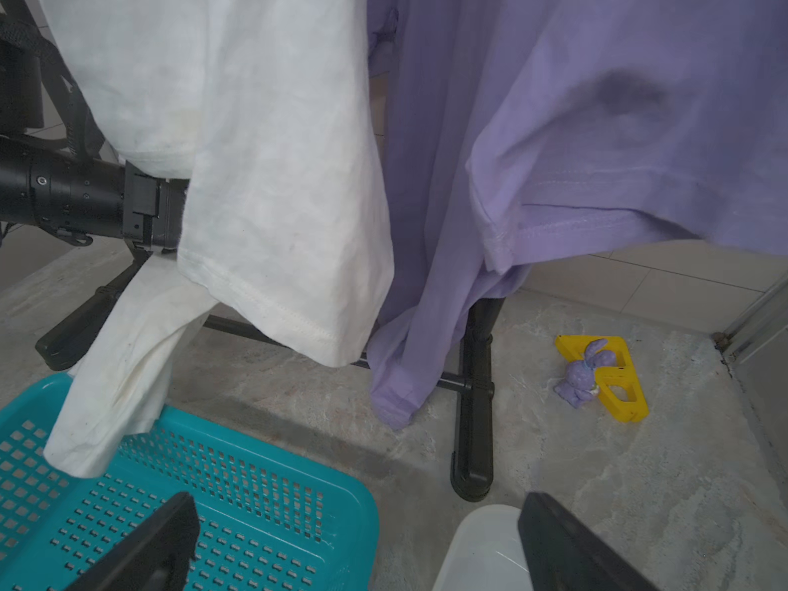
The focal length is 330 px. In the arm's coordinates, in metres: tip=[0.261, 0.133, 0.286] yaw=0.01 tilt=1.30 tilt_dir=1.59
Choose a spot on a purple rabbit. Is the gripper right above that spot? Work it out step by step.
Purple rabbit: pixel (585, 375)
Going straight down, the gripper lands: below the picture
Gap right in the picture ≈ 0.272 m
Gap up in the picture ≈ 0.222 m
Picture right, in the arm's axes = (cos(yaw), sin(yaw)) = (cos(0.01), sin(0.01)) = (1.000, 0.010)
Picture up, in the arm's axes = (-sin(yaw), cos(yaw)) = (-0.010, 1.000)
Move = gap right × picture right + gap up × picture up = 0.272 × (1.000, 0.010) + 0.222 × (-0.010, 1.000) = (0.270, 0.225) m
Target = tip + move = (0.261, 0.133) + (0.270, 0.225) = (0.531, 0.358) m
Distance to move = √(0.270² + 0.225²) = 0.351 m
Lined up (within 0.02 m)? 0.351 ≥ 0.02, so no
